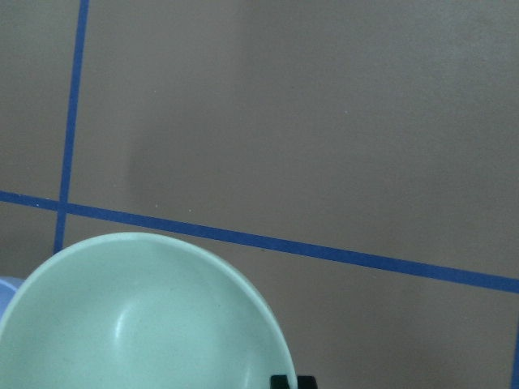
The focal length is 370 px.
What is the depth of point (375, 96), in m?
0.29
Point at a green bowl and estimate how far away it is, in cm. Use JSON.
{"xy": [126, 309], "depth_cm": 20.1}
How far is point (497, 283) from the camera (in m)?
0.27
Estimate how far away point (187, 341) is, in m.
0.20
